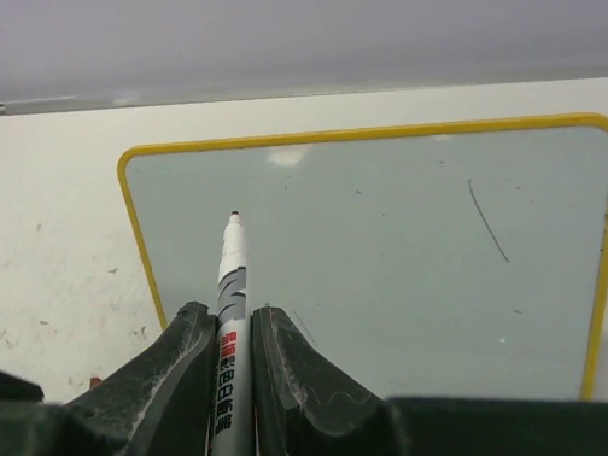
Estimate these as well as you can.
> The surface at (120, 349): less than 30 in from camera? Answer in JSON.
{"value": true}
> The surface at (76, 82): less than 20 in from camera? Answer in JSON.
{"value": false}
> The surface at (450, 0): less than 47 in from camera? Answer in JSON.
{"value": true}
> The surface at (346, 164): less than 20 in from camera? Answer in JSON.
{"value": true}
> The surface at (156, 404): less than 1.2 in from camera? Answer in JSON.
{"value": false}
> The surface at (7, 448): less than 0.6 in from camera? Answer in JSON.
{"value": false}
